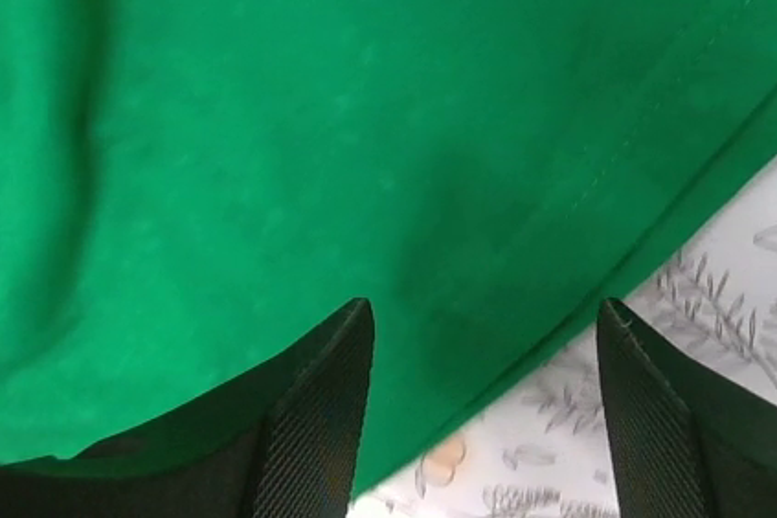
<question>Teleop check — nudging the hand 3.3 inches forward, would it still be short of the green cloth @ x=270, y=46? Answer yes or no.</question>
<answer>No</answer>
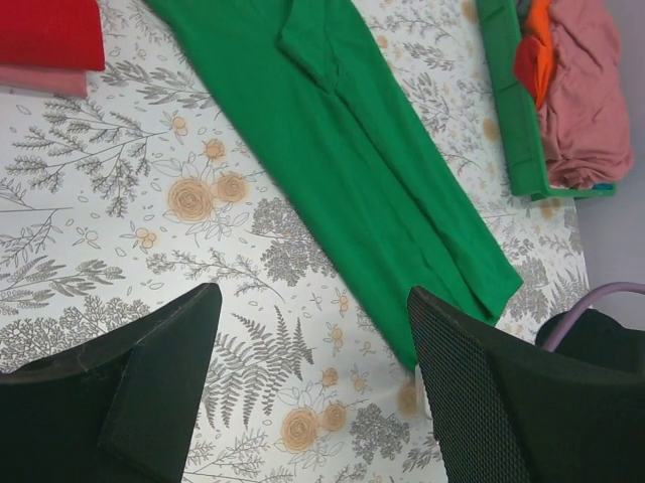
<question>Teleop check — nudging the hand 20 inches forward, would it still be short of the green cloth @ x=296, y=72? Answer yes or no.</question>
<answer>No</answer>
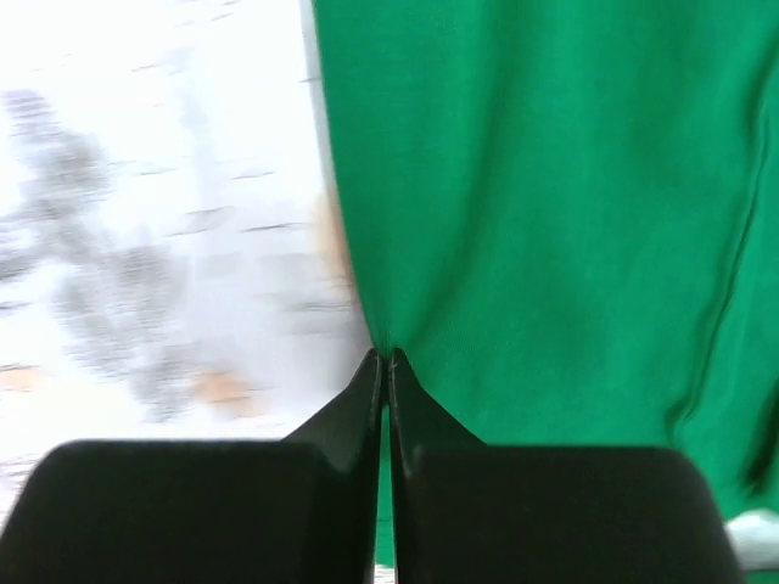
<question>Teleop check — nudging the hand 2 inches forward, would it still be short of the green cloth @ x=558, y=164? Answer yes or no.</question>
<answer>No</answer>
